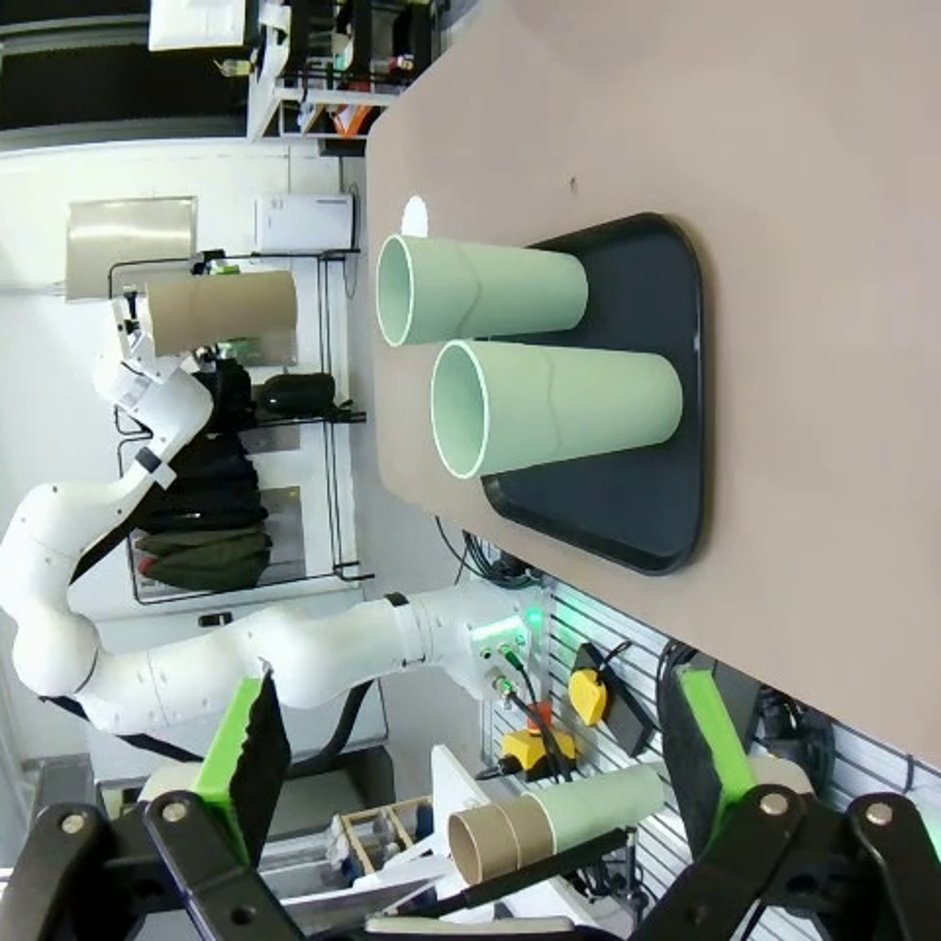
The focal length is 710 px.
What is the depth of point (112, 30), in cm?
342.7
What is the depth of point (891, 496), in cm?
32.8
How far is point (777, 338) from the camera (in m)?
0.391
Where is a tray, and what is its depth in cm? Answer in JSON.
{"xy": [630, 508], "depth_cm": 54.9}
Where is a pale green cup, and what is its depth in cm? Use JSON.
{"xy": [516, 406], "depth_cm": 41.1}
